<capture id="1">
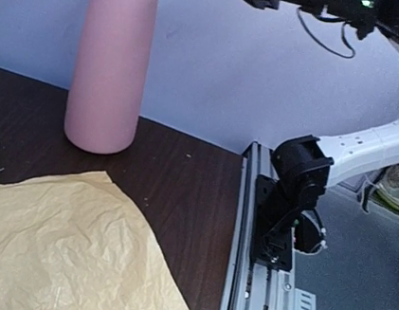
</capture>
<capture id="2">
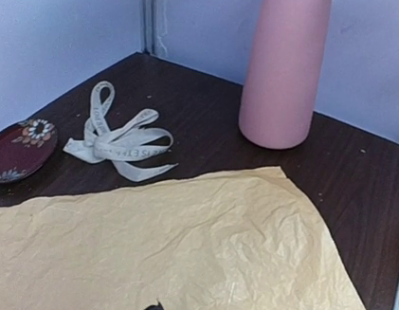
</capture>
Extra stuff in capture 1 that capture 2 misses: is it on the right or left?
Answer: Right.
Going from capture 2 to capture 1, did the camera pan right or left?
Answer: Right.
